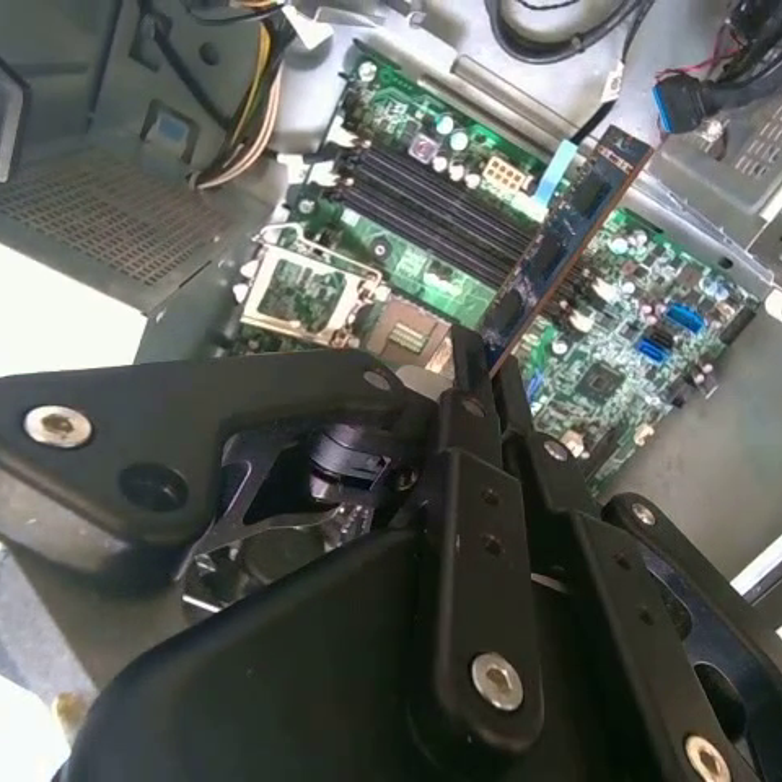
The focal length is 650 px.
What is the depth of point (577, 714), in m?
0.071
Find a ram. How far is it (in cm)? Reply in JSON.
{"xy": [572, 217], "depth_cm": 13.7}
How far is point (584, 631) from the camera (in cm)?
8.1
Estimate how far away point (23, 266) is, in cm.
20.5
